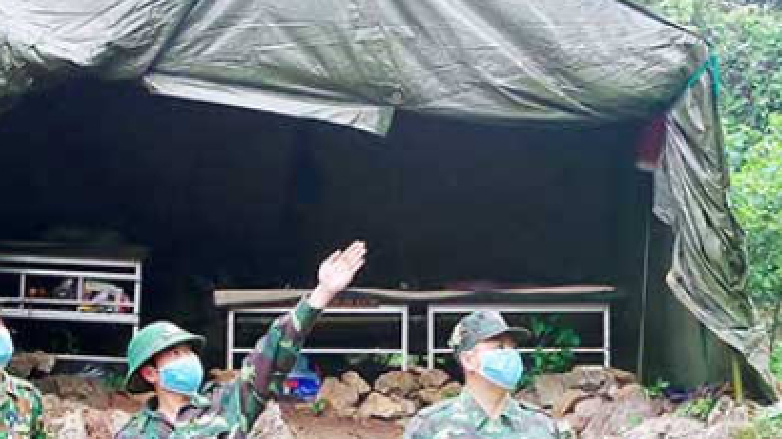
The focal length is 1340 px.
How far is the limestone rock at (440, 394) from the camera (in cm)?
956.2
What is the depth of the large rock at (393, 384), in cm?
962.5
